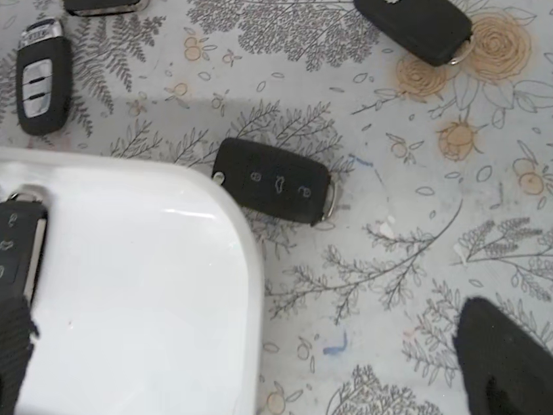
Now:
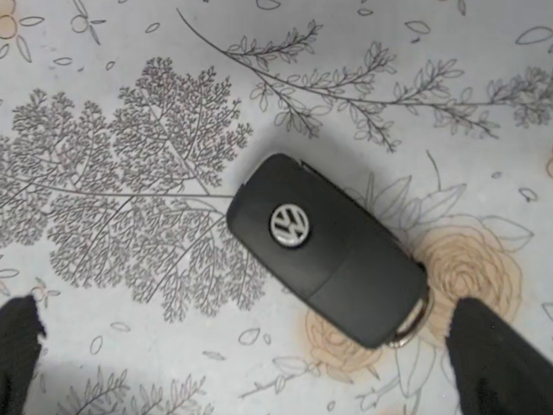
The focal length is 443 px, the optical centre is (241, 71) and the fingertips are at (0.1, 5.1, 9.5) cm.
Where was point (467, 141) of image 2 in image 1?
out of view
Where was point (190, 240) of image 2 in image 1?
[327, 25]
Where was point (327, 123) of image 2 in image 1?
out of view
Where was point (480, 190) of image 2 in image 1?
out of view
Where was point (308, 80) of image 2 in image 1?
out of view
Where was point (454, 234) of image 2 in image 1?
[488, 17]
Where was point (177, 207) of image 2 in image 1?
[320, 8]
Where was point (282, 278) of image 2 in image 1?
[385, 28]
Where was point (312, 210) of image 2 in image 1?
out of view
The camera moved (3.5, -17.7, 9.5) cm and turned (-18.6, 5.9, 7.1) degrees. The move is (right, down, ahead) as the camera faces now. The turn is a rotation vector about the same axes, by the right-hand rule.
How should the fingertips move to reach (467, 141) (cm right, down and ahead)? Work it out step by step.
Match in image 1: out of view, so can't triangulate
Depth by eye: about 14.8 cm
Right of the camera = (x - centre x) * depth / focal length = (467 - 241) * 14.8 / 443 = 7.6 cm
Down from the camera = (y - centre y) * depth / focal length = (141 - 71) * 14.8 / 443 = 2.3 cm
Offset = (right, down, depth) - fingertips = (7.6, 2.3, 14.8) - (0.1, 5.1, 9.5) = (7.5, -2.8, 5.3) cm
Would the fingertips close on that exact spot? no
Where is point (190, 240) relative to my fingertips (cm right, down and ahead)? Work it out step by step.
Match in image 1: (327, 25)
Lens distortion: small
Corrected for the turn = (327, 25) rotated by (18.6, -5.9, -7.1) degrees = (270, -138)
Disparity in y = -138 - 240 = -378 px
Pixels from centre = -138 - 71 = -209 px
Depth = (focal length * move down - pixels from centre * move ahead) / disparity = (443 * (-17.7) - (-209) * 9.5) / (-378) = (-7841.1 - (-1985.5)) / (-378) = -5855.6 / (-378) = 15.5 cm
Right of the camera: about -1.8 cm
Down from the camera: about 5.5 cm
Offset = (right, down, depth) - fingertips = (-1.8, 5.5, 15.5) - (0.1, 5.1, 9.5) = (-1.9, 0.4, 6.0) cm
Would the fingertips close on that exact spot? no
